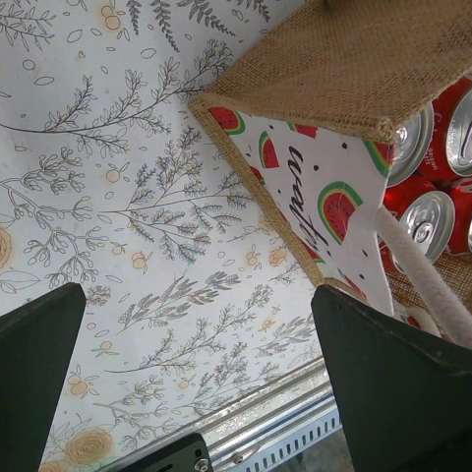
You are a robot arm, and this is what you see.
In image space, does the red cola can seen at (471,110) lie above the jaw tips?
Yes.
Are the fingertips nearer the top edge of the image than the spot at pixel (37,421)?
Yes.
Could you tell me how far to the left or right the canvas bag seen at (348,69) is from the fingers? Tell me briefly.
7.9 centimeters to the right, roughly.
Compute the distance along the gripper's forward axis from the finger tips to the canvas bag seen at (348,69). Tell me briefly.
About 11.5 centimeters.
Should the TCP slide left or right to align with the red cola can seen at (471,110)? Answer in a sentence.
It's right for the red cola can seen at (471,110).
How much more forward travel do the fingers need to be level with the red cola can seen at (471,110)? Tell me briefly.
Around 11.1 centimeters forward.
